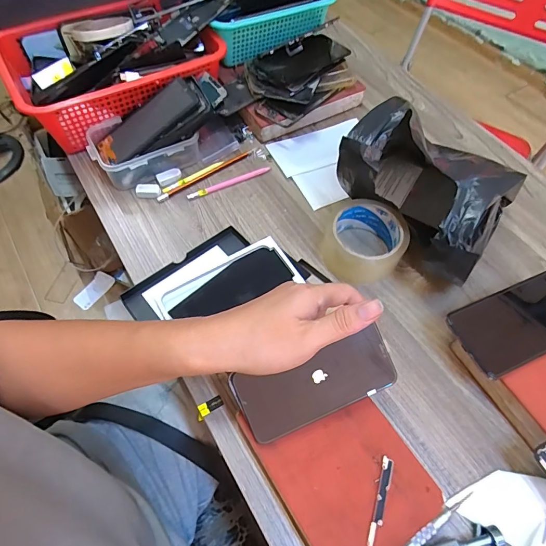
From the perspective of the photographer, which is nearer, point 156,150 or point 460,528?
point 460,528

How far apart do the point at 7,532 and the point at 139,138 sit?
44.9cm

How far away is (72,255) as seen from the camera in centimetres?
116.5

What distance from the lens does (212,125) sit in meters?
0.59

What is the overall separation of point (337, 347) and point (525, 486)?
0.725ft

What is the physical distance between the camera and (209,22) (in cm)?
55.2

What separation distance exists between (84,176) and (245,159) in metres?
0.24

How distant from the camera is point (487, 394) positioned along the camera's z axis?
0.40 m

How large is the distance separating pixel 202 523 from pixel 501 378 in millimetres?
462

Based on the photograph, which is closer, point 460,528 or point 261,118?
point 460,528

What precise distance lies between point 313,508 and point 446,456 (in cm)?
14.9

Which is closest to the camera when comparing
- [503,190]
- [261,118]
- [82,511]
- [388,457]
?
[82,511]

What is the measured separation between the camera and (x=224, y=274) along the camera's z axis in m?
0.46

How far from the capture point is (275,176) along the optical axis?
0.55m

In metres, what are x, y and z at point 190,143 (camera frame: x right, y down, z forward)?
(-0.114, -0.179, 0.525)

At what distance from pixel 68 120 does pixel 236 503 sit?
607 millimetres

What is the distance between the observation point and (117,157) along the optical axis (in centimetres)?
52.2

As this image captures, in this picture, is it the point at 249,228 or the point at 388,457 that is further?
the point at 249,228

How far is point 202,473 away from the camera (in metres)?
0.53

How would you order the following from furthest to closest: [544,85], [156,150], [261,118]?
[544,85], [261,118], [156,150]

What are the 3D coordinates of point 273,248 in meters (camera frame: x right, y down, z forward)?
(0.001, -0.030, 0.463)

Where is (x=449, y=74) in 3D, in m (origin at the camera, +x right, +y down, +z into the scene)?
(0.927, -1.044, 2.008)

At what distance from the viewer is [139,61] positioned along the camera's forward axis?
0.53m
